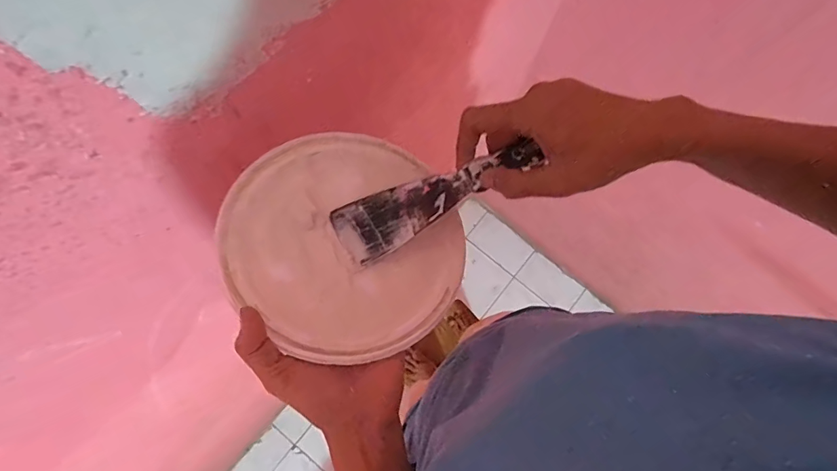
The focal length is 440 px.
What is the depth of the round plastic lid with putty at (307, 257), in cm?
32.7
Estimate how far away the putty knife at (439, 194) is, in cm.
32.8
